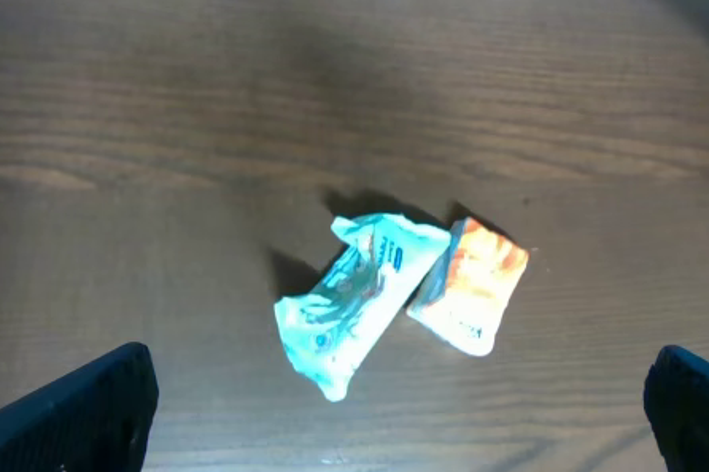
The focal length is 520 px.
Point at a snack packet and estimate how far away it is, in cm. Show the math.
Position in the image: (460, 304)
Edges: (445, 338), (500, 235)
Span in pixels = √((500 − 445)² + (338 − 235)²) = 117 px
Physical span ≈ 7.4 cm
Distance from the camera = focal length × physical span ÷ span in pixels = 520 × 7.4 ÷ 117 = 32.9 cm
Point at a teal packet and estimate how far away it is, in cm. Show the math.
Position in the image: (333, 320)
Edges: (296, 369), (402, 216)
Span in pixels = √((402 − 296)² + (369 − 216)²) = 186 px
Physical span ≈ 10.8 cm
Distance from the camera = focal length × physical span ÷ span in pixels = 520 × 10.8 ÷ 186 = 30.2 cm
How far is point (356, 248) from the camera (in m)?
0.319
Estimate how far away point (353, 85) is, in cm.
37.8
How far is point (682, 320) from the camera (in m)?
0.385
